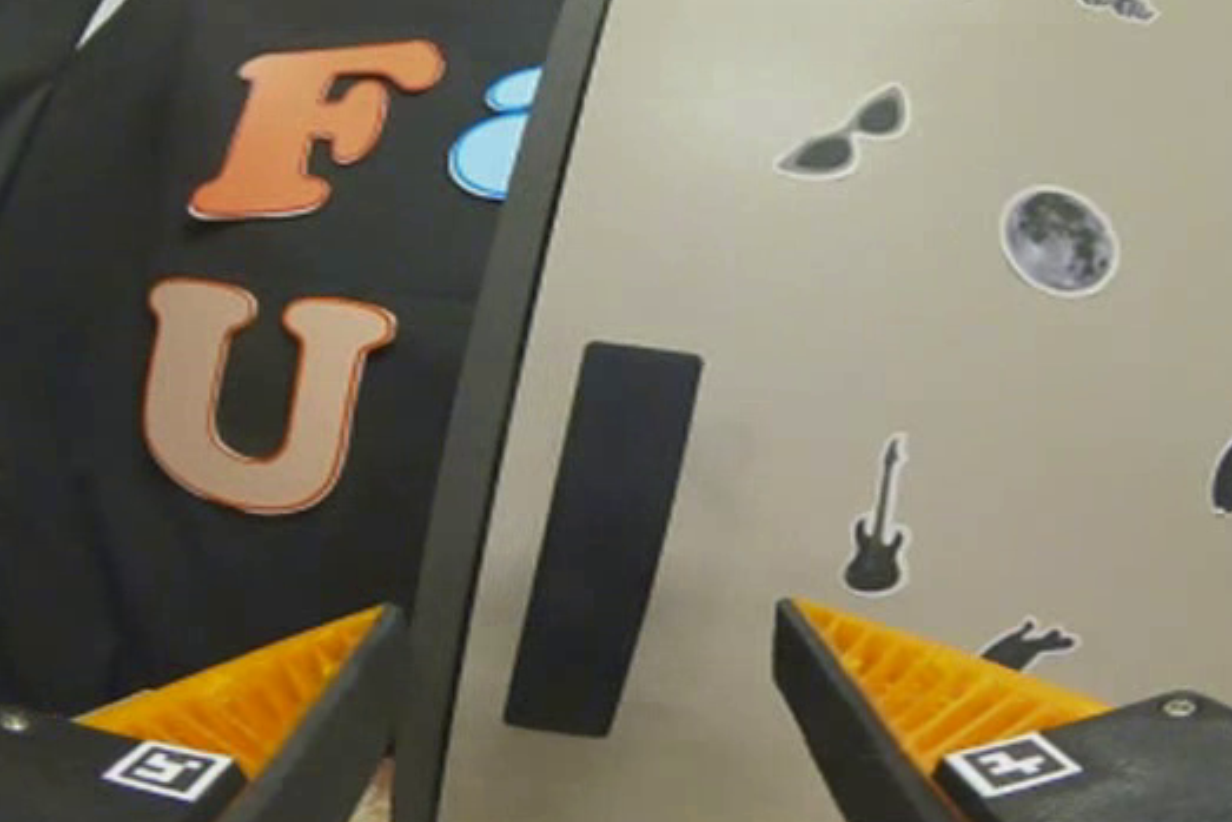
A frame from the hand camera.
The upright handle width? (in centimeters) No need to be exact. Just the number.
Answer:
4
depth from camera for the shut cabinet door
(in centimeters) No need to be exact. Just the number.
Answer:
22
